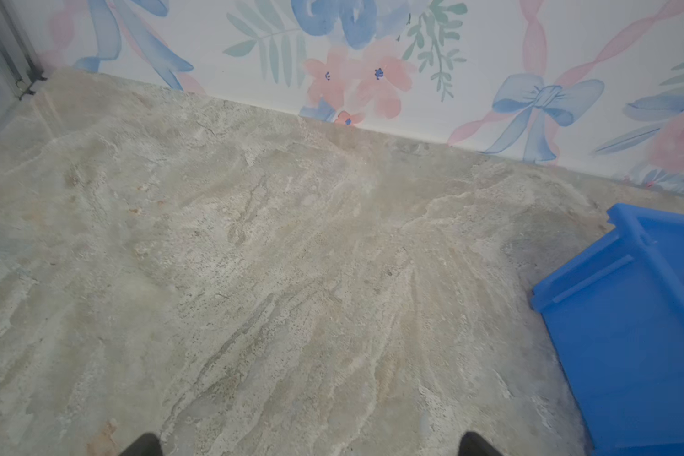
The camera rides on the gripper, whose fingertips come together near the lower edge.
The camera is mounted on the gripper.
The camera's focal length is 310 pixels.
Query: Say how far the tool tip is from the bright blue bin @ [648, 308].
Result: 0.291 metres
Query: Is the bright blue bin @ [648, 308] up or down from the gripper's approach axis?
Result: down
